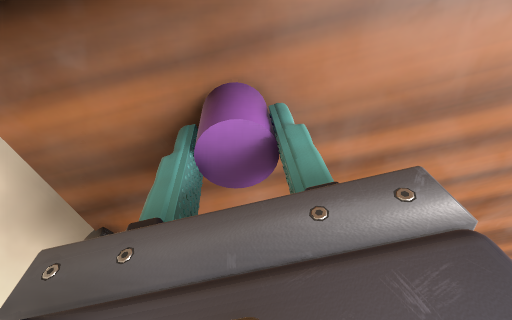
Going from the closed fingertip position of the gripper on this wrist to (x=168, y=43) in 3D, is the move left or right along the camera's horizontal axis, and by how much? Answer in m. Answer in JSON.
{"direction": "left", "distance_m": 0.037}

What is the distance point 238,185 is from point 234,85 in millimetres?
61

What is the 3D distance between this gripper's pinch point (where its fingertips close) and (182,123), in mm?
42

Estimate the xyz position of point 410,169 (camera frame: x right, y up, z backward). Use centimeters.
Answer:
(4.1, -0.2, -6.4)

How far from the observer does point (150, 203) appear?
9.7 centimetres

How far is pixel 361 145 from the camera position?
0.632ft

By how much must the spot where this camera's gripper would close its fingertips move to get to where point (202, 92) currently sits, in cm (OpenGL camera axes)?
(-2.2, 2.4, -0.6)

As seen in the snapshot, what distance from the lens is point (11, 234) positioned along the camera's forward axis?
0.916 ft

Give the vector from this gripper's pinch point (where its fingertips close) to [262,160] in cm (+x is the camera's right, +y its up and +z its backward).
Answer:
(1.6, -2.0, 2.2)

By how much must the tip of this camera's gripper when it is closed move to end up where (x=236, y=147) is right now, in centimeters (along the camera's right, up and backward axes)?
(0.3, -1.3, 2.9)

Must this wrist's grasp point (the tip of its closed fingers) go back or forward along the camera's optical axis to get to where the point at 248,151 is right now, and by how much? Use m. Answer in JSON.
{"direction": "back", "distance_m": 0.027}

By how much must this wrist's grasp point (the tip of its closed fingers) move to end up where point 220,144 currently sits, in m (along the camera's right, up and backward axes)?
(-0.005, -0.012, 0.030)

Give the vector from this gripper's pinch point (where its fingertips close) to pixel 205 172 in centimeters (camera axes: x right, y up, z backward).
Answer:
(-1.5, -2.6, 2.0)

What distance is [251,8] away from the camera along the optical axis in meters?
0.13

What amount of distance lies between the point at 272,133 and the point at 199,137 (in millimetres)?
36

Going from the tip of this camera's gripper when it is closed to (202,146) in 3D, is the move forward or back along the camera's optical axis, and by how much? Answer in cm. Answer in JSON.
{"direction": "back", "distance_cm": 3.0}

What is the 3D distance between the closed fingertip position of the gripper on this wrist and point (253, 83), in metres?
0.03

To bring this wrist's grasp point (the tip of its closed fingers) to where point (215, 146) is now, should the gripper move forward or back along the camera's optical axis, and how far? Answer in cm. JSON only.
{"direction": "back", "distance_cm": 3.0}

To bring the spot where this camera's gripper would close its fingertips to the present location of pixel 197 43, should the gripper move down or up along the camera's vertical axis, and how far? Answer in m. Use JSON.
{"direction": "up", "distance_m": 0.047}

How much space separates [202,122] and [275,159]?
0.142ft
